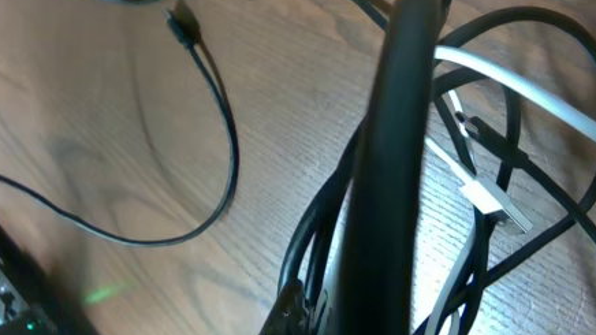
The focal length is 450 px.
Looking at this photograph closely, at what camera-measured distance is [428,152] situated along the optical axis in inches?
9.23

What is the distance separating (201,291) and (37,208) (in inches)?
10.22

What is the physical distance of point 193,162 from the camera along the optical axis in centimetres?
33.9

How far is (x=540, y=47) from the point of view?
0.637 feet

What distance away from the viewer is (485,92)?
211mm

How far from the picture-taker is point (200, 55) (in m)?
0.32

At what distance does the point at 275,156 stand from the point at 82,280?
0.984 ft

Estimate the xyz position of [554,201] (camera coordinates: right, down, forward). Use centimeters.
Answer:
(11.9, 1.6, 20.2)

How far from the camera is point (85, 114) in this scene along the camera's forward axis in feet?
1.36

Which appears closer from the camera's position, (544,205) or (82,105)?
(544,205)

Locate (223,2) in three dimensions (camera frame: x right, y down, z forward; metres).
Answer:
(-0.050, -0.111, 0.296)

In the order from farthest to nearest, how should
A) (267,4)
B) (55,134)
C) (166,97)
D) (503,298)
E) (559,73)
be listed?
(55,134), (166,97), (267,4), (503,298), (559,73)

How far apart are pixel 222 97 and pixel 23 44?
283mm

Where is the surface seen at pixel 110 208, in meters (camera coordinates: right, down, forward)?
(-0.173, 0.038, 0.415)

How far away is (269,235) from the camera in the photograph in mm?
306

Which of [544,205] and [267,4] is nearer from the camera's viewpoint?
[544,205]

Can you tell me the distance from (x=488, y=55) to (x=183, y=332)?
32.0cm

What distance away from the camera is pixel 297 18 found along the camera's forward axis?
265 millimetres

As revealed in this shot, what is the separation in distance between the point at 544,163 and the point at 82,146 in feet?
1.27

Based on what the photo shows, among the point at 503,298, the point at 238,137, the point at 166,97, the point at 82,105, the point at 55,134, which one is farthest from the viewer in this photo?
the point at 55,134

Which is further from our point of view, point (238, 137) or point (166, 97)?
point (166, 97)

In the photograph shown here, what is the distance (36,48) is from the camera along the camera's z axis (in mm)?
447

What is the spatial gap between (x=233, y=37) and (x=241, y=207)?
0.12 m
